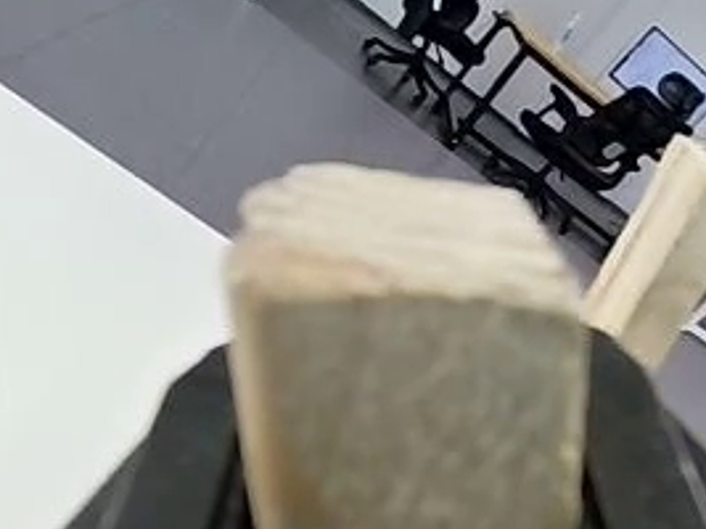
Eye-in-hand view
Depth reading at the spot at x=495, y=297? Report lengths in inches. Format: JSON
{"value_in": 2.2}
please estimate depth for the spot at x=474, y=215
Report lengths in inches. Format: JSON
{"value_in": 2.7}
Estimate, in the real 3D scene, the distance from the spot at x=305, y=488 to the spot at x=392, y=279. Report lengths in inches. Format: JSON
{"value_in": 0.7}
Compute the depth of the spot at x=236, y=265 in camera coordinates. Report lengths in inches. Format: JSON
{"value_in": 2.3}
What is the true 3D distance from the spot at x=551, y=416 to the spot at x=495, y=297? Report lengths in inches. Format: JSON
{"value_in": 0.4}
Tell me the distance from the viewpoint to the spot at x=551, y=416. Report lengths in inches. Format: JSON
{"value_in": 2.2}
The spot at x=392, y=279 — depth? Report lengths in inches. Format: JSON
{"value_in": 2.2}
